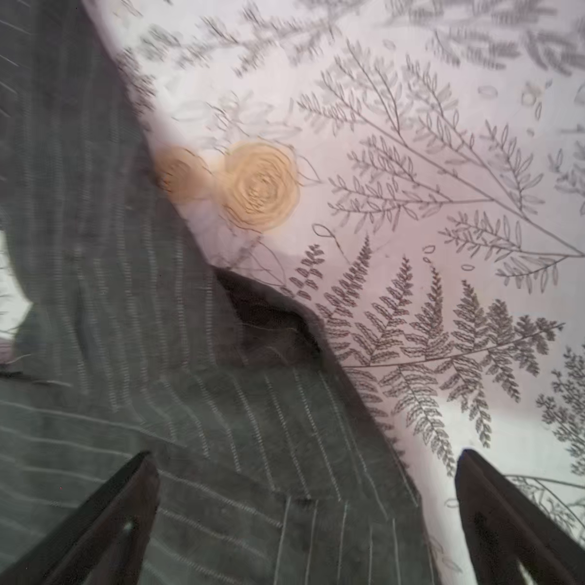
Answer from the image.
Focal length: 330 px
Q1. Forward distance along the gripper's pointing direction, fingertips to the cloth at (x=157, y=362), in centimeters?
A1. Roughly 5.1 centimeters ahead of the tips.

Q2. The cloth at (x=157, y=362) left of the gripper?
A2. yes

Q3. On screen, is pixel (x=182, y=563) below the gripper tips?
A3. Yes.

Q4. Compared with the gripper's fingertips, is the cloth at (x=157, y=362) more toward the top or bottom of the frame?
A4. The cloth at (x=157, y=362) is nearer the top of the frame than the gripper's fingertips.

